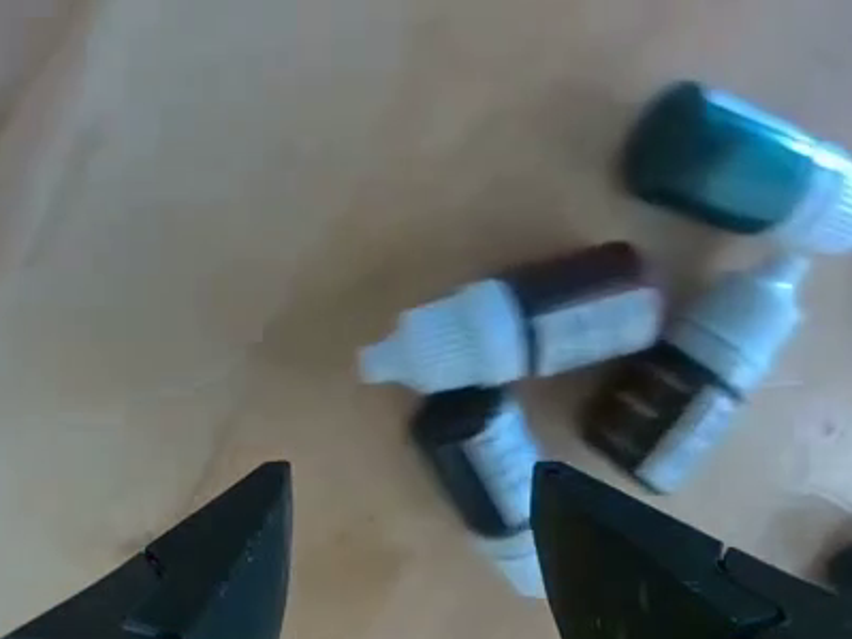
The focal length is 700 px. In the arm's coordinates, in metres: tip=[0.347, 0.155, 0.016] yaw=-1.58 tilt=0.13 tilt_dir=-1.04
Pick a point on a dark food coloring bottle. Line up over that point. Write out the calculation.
Dark food coloring bottle: at (566, 313)
Where the gripper would land: (413, 466)
Error right in the picture: about 0.024 m
Error up in the picture: about 0.028 m
Picture right, in the arm's axes = (cos(yaw), sin(yaw)) = (cos(-1.58), sin(-1.58)) = (-0.009, -1.000)
Picture up, in the arm's axes = (-sin(yaw), cos(yaw)) = (1.000, -0.009)
Move = error right * picture right + error up * picture up = 0.024 * (-0.009, -1.000) + 0.028 * (1.000, -0.009) = (0.028, -0.024) m
New position = tip + move = (0.347, 0.155) + (0.028, -0.024) = (0.375, 0.131) m
Length of the move = sqrt(0.028^2 + (-0.024)^2) = 0.037 m
Lined up before the move (within 0.02 m)? 0.037 >= 0.02, so no
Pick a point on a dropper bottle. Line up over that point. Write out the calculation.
Dropper bottle: at (656, 419)
Where the gripper would land: (413, 466)
Error right in the picture: about 0.043 m
Error up in the picture: about 0.008 m
Picture right, in the arm's axes = (cos(yaw), sin(yaw)) = (cos(-1.58), sin(-1.58)) = (-0.009, -1.000)
Picture up, in the arm's axes = (-sin(yaw), cos(yaw)) = (1.000, -0.009)
Move = error right * picture right + error up * picture up = 0.043 * (-0.009, -1.000) + 0.008 * (1.000, -0.009) = (0.008, -0.043) m
New position = tip + move = (0.347, 0.155) + (0.008, -0.043) = (0.355, 0.112) m
Length of the move = sqrt(0.008^2 + (-0.043)^2) = 0.044 m
Lined up before the move (within 0.02 m)? 0.044 >= 0.02, so no
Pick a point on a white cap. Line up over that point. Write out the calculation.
White cap: at (453, 349)
Where the gripper would land: (413, 466)
Error right in the picture: about 0.006 m
Error up in the picture: about 0.022 m
Picture right, in the arm's axes = (cos(yaw), sin(yaw)) = (cos(-1.58), sin(-1.58)) = (-0.009, -1.000)
Picture up, in the arm's axes = (-sin(yaw), cos(yaw)) = (1.000, -0.009)
Move = error right * picture right + error up * picture up = 0.006 * (-0.009, -1.000) + 0.022 * (1.000, -0.009) = (0.022, -0.006) m
New position = tip + move = (0.347, 0.155) + (0.022, -0.006) = (0.369, 0.149) m
Length of the move = sqrt(0.022^2 + (-0.006)^2) = 0.023 m
Lined up before the move (within 0.02 m)? 0.023 >= 0.02, so no
